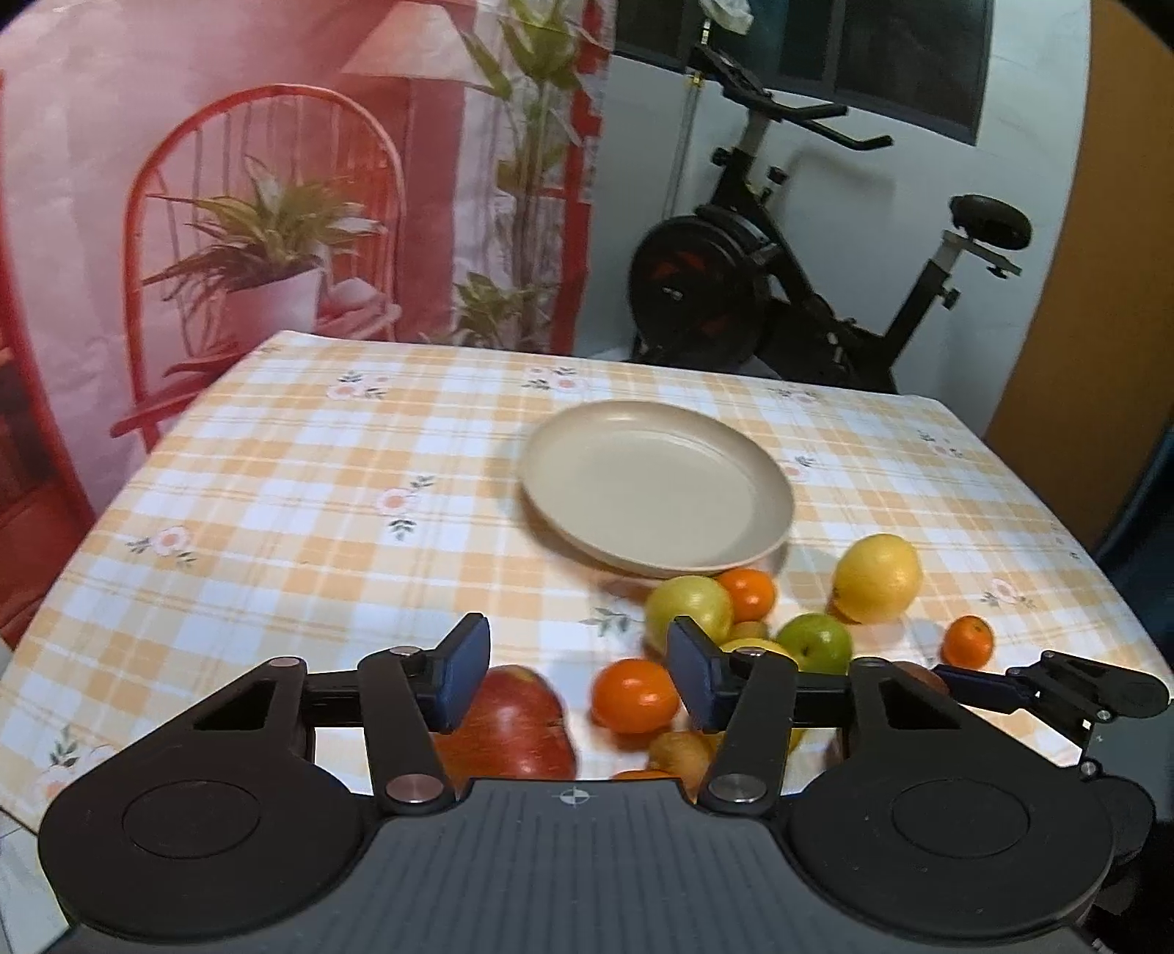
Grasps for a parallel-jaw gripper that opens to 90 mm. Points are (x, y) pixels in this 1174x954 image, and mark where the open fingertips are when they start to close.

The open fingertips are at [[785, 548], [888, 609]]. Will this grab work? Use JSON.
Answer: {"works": false, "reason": "finger_hits_object"}

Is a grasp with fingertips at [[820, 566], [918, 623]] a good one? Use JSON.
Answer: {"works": true}

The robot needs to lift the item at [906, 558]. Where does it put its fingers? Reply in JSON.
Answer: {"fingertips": [[820, 561], [920, 623]]}

